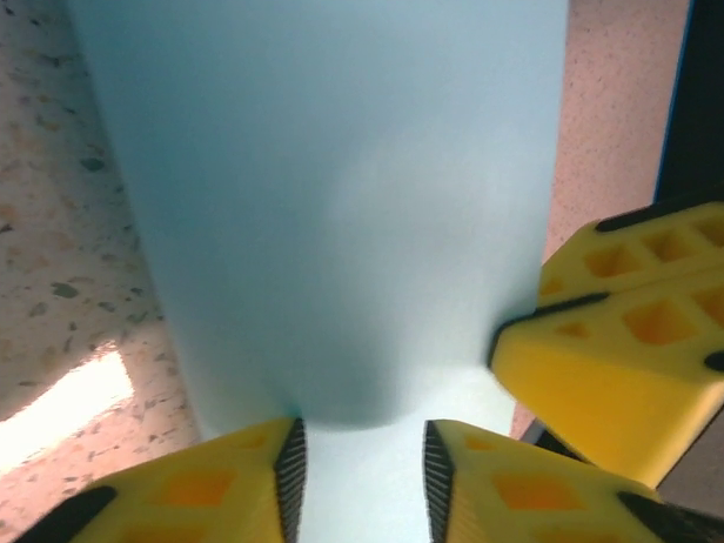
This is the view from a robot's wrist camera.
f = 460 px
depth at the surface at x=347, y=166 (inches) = 2.8
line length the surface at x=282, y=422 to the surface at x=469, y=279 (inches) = 1.8
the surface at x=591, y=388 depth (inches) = 3.4
